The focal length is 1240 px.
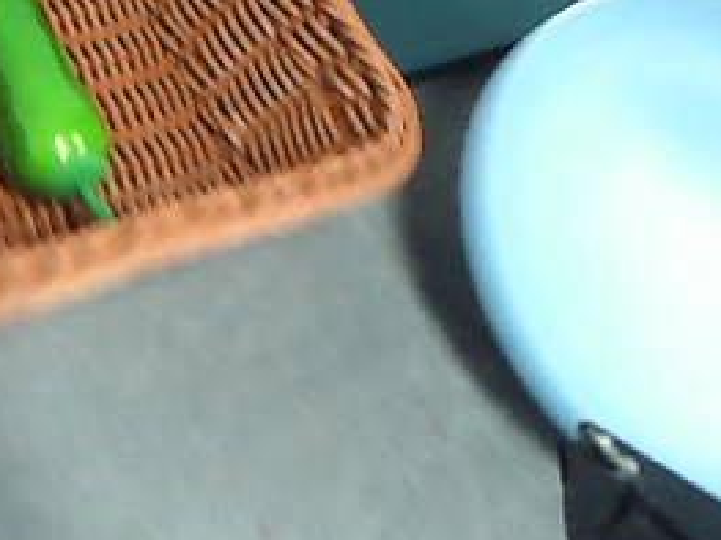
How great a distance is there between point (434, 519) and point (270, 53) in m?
0.16

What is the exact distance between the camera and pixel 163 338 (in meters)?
0.39

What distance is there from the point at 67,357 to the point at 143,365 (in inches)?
0.93

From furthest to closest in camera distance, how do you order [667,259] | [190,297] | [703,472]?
[667,259] > [703,472] > [190,297]

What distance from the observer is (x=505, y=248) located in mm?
433

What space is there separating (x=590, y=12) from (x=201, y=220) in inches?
8.09

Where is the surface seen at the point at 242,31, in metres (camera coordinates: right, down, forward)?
(-0.040, -0.081, 0.417)

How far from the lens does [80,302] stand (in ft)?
1.25

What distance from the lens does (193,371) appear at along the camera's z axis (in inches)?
15.11

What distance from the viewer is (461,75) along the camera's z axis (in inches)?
19.56

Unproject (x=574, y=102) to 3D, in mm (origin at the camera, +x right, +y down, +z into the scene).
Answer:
(80, -63, 474)

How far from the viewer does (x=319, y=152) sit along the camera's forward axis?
1.308ft

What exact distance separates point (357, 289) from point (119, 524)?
0.12m

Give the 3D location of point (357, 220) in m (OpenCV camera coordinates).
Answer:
(-0.001, -0.018, 0.440)

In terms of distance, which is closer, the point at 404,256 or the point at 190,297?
the point at 190,297

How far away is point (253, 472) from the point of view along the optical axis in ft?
1.23

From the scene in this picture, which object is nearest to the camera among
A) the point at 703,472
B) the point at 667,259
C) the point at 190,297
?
the point at 190,297

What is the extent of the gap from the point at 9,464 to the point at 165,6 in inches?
6.88

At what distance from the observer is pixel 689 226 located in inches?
19.39

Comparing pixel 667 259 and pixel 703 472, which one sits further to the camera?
pixel 667 259

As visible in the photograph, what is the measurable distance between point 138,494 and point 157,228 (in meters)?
0.08

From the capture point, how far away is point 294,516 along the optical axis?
372 mm
